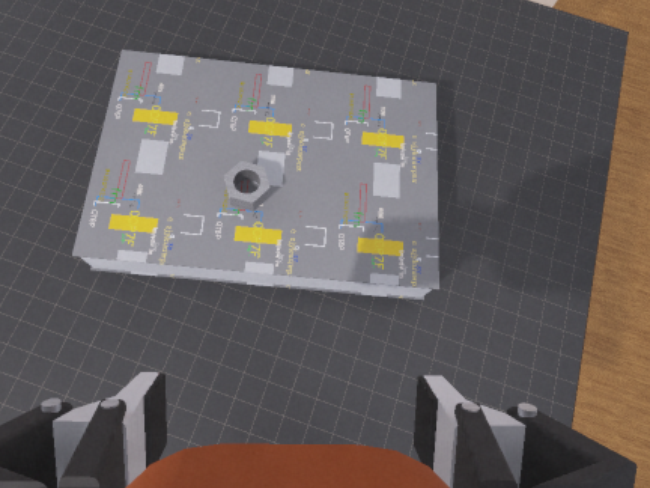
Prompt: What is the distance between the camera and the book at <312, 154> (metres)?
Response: 0.316 m

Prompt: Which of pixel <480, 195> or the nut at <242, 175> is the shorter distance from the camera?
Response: the nut at <242, 175>

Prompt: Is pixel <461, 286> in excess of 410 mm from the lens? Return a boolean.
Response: false

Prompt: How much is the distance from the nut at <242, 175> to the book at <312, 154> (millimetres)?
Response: 50 mm

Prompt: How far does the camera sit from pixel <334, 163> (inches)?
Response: 12.4 in

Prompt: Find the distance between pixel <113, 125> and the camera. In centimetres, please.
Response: 30.7 cm

